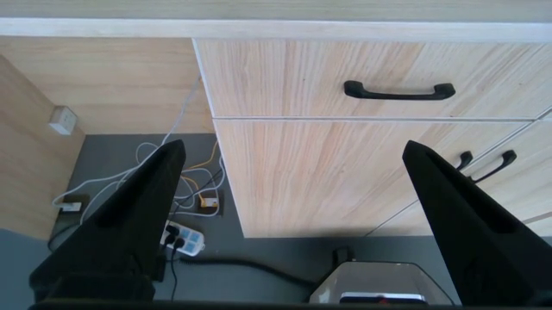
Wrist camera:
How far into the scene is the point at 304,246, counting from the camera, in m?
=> Depth: 0.963 metres.
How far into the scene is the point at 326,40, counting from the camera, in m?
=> Depth: 0.259 metres.
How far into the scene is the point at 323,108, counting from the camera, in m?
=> Depth: 0.348 metres.
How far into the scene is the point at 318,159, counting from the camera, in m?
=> Depth: 0.464 metres.
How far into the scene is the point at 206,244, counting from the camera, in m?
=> Depth: 0.952 metres.
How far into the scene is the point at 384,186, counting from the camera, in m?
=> Depth: 0.581 metres.
